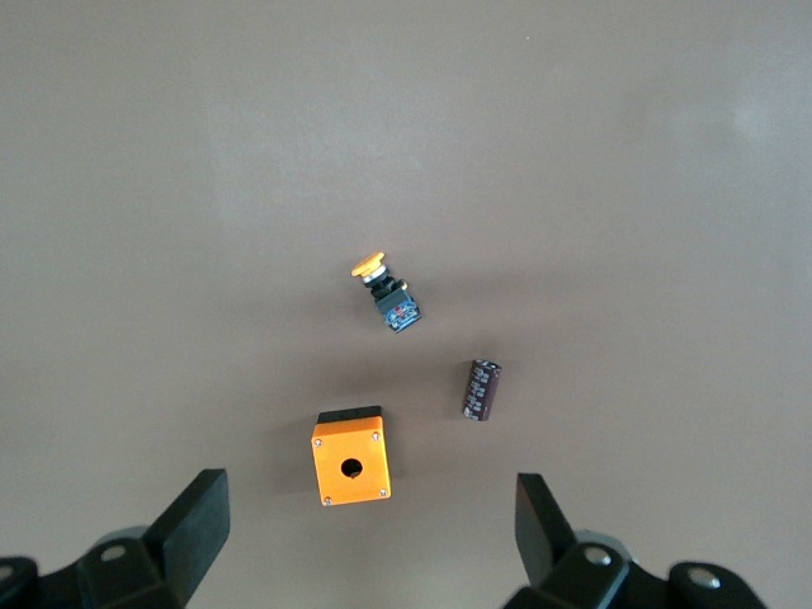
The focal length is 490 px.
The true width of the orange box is 7.0 cm.
